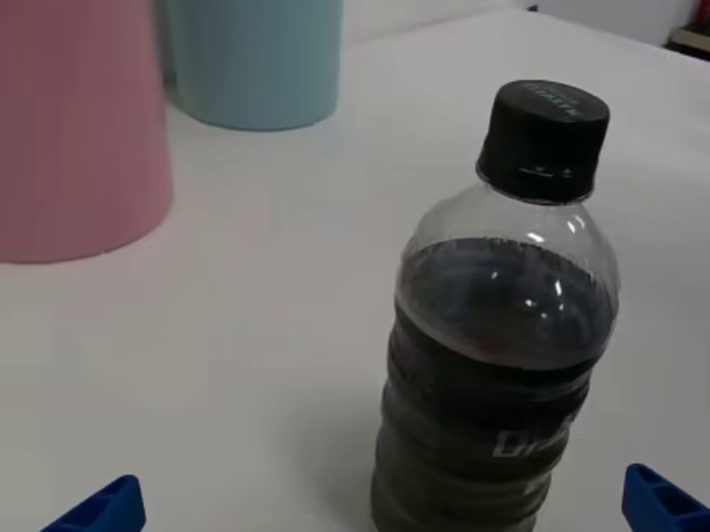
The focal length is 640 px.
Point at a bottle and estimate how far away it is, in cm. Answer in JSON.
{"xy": [501, 314], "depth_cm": 17.5}
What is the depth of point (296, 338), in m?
0.358
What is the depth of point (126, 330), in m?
0.352
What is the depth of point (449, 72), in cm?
73.4
